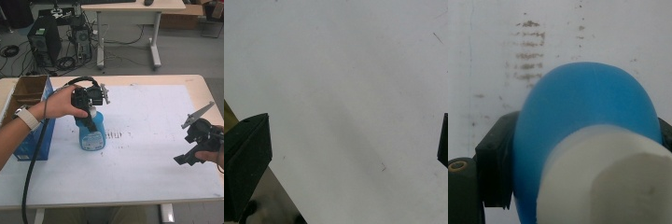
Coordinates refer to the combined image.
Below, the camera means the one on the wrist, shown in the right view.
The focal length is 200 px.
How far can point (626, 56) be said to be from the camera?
0.741 feet

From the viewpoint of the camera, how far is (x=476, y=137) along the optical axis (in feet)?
0.735

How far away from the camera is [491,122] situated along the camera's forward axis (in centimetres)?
22.3

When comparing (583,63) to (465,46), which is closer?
(583,63)

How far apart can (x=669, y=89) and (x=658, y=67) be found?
0.093 feet

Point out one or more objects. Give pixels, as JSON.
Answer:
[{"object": "blue bottle", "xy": [584, 102]}]

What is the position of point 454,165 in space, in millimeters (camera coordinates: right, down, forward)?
(-37, 19, 70)

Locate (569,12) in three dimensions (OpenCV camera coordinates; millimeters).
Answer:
(10, -107, 217)

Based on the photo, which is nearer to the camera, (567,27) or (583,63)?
(583,63)

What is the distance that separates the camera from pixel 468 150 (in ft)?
0.737

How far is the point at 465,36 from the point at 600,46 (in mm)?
146

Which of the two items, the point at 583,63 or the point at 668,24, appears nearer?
the point at 583,63

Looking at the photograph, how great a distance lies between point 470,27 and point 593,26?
0.133m

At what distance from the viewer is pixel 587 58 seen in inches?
8.80

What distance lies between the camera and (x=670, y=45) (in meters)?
0.228

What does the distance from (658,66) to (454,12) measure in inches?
9.04

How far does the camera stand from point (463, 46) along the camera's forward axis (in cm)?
21.4

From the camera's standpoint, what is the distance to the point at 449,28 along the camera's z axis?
21.1 cm
